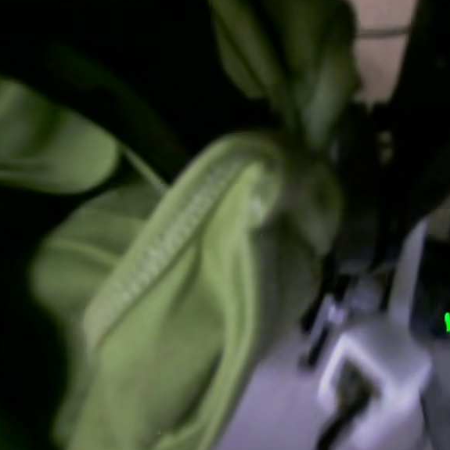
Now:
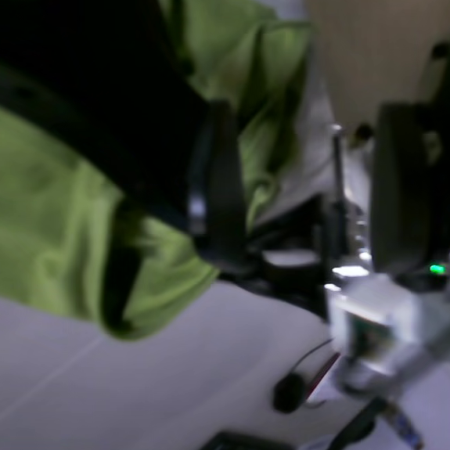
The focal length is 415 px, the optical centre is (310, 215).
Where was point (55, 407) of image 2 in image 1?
out of view
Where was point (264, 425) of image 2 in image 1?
out of view
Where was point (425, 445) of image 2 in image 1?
out of view
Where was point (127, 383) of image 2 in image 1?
out of view
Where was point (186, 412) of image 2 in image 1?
out of view
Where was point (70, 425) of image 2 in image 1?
out of view
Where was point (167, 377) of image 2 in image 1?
out of view
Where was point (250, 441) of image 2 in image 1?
out of view
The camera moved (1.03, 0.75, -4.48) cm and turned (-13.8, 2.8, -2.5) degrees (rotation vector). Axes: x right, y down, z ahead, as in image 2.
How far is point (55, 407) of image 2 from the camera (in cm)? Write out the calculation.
Same point in image 1: out of view, so can't triangulate
Depth by eye ≈ 37.3 cm
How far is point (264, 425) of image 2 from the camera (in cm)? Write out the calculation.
Same point in image 1: out of view, so can't triangulate
Depth by eye ≈ 71.8 cm
